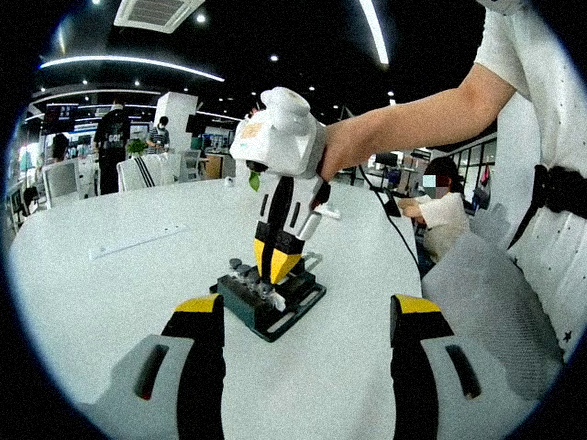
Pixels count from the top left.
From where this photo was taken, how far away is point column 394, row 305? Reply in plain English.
Looking through the camera, point column 394, row 305 is about 3.6 inches away.
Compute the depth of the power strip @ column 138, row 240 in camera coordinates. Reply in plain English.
In this image, the depth of the power strip @ column 138, row 240 is roughly 13.2 inches.
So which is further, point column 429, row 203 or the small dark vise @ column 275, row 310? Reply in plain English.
Measured from the camera, the farther of point column 429, row 203 and the small dark vise @ column 275, row 310 is point column 429, row 203.
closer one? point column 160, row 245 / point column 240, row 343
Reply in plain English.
Comparing point column 160, row 245 and point column 240, row 343, the smaller distance from the camera belongs to point column 240, row 343.
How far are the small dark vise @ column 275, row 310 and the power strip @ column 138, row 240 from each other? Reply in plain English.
The estimated distance from the power strip @ column 138, row 240 to the small dark vise @ column 275, row 310 is 14.9 inches.
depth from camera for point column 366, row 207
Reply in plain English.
From where the picture was taken, point column 366, row 207 is about 41.1 inches away.
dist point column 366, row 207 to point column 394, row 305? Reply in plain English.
The actual distance between point column 366, row 207 and point column 394, row 305 is close to 39.7 inches.
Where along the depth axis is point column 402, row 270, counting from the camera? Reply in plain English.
Point column 402, row 270 sits 16.2 inches from the camera.
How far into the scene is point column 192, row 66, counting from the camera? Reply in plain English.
Seen from the camera, point column 192, row 66 lies at a depth of 101.9 inches.
